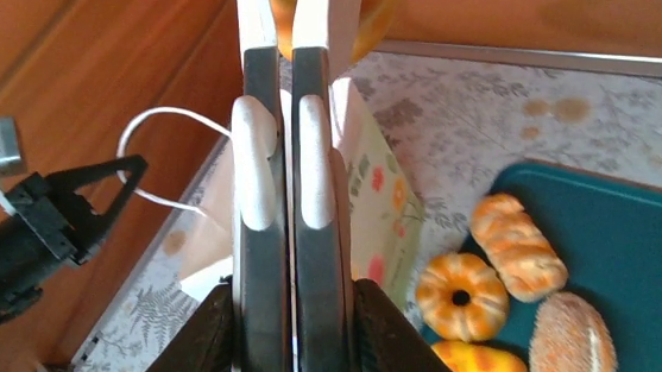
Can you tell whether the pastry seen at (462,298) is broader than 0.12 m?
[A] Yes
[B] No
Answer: B
